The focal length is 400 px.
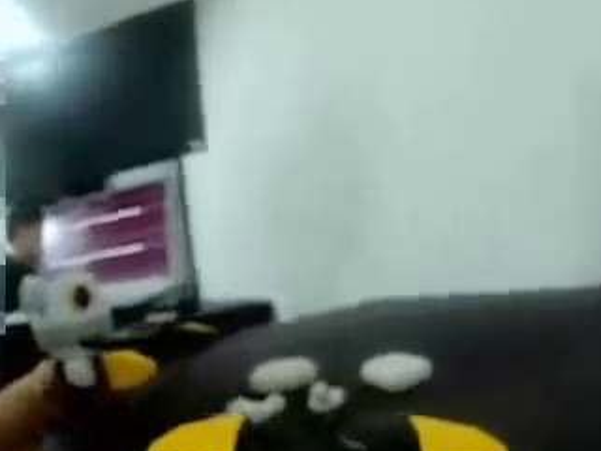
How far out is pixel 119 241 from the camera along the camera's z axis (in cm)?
82.4

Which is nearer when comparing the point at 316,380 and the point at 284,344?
the point at 316,380

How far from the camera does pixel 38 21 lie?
1675mm

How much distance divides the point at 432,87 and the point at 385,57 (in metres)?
0.169

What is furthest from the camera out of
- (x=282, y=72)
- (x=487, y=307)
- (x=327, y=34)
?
(x=282, y=72)

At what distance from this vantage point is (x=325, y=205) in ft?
3.637

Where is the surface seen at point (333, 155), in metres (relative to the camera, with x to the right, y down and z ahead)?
(0.087, -0.190, 1.061)

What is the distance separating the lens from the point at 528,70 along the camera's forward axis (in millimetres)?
540

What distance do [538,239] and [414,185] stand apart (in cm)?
30.7

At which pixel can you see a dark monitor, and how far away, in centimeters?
(123, 235), 82.7 centimeters

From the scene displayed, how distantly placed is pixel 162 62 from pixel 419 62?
0.542 metres

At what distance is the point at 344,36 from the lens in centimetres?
96.4

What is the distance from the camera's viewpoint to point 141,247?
0.816 metres

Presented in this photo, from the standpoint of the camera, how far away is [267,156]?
1380 millimetres

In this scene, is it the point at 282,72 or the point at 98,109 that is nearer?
the point at 98,109

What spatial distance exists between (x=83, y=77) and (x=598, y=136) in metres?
1.029

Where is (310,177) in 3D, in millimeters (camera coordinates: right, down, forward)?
(30, -141, 1163)

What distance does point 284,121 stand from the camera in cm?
126.6
